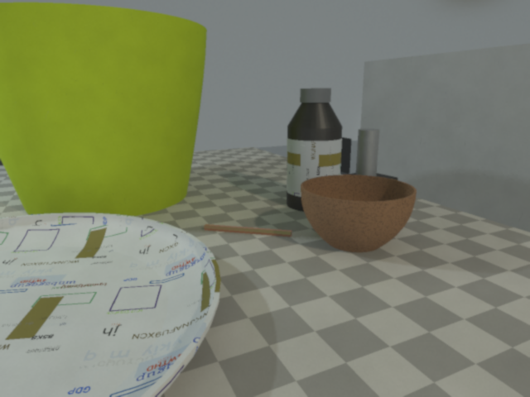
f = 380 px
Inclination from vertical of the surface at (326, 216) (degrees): 12 deg
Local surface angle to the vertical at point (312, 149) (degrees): 0 deg
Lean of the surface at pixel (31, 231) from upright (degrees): 60 deg
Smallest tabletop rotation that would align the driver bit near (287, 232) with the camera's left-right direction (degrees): 13 deg
